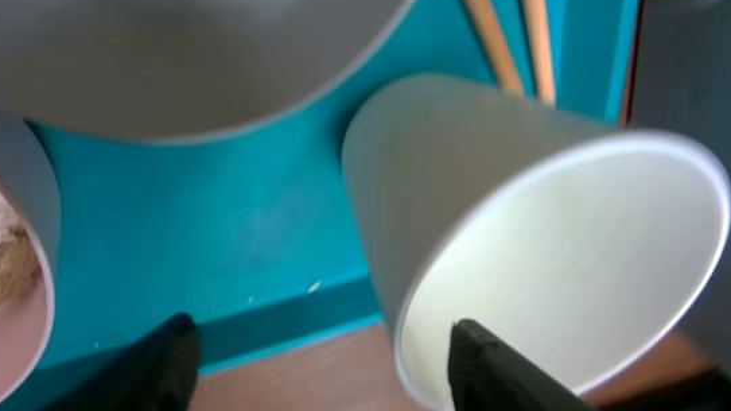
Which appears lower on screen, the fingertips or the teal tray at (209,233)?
In the photo, the fingertips appear lower than the teal tray at (209,233).
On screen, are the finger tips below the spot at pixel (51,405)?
No.
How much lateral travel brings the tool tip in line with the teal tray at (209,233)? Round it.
Taken left-right from the claw, the teal tray is located 4 cm to the left.
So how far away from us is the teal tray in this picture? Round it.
In camera coordinates, the teal tray has a depth of 17 cm.
